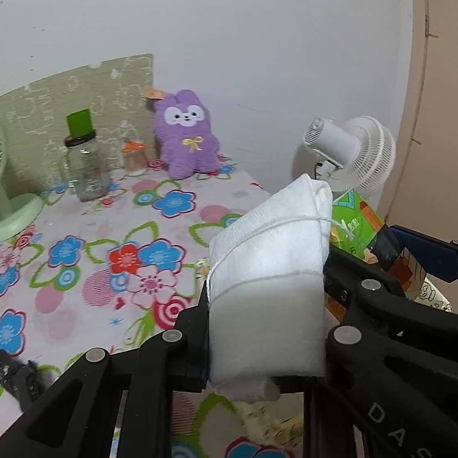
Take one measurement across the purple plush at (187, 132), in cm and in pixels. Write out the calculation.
Actual size ~ 12.0 cm
Endpoints: (158, 141), (210, 127)
Apparent size = sqrt((210 - 158)**2 + (141 - 127)**2) = 54 px
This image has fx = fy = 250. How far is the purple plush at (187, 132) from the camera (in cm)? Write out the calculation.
Depth = focal length * actual size / apparent size = 250 * 12.0 / 54 = 55.6 cm
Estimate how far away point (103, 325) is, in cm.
25.6
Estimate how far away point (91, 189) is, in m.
0.459
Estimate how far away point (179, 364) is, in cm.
6.6
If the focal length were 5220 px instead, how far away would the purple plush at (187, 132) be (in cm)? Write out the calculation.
Depth = focal length * actual size / apparent size = 5220 * 12.0 / 54 = 1160.0 cm
